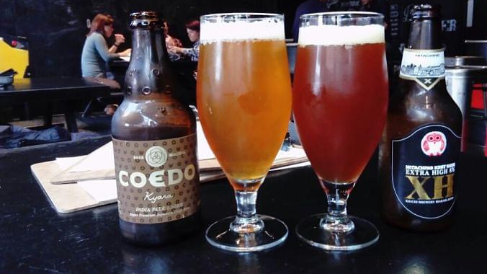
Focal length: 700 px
The amber beer bottle at x=154, y=143 has a depth from the camera of 57 cm.
The distance from the glass of amber beer at x=244, y=117 to the amber beer bottle at x=154, y=143 is 8 cm.
The estimated distance from the stemmed beer glass at x=340, y=116 to the bottle label at x=426, y=170 is 8 cm.
Seen from the camera, the stemmed beer glass at x=340, y=116 lies at a depth of 59 cm.
Measured from the camera, the glass of amber beer at x=244, y=117 is 59 cm away.
